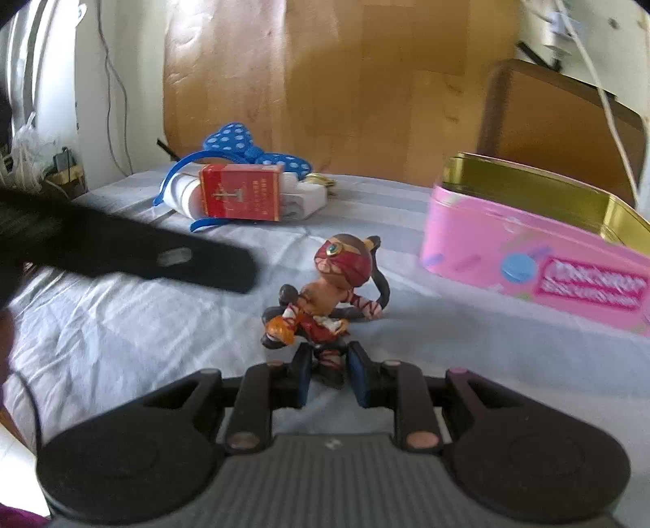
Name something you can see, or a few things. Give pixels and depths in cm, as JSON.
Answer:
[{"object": "figurine", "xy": [325, 301], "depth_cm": 13.8}]

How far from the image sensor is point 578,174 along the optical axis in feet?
1.287

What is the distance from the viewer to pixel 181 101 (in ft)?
1.793

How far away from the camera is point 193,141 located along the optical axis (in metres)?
0.599

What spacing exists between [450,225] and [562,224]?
0.088 metres

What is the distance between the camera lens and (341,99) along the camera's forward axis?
47.0cm

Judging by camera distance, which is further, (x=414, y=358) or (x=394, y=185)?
(x=394, y=185)

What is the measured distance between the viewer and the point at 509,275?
8.17 inches

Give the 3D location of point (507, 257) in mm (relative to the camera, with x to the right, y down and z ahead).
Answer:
(131, -18, 201)

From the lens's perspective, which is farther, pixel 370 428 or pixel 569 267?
pixel 569 267

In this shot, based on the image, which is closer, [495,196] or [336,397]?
[336,397]

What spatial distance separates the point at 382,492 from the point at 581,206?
1.802 ft

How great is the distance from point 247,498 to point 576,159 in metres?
0.618

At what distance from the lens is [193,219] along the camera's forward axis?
32.2cm

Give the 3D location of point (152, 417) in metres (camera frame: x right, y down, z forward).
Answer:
(-0.042, 0.032, 0.056)

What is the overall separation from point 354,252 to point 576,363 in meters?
0.168

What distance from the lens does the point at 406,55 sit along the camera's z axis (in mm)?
392

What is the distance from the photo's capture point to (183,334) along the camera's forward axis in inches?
6.85
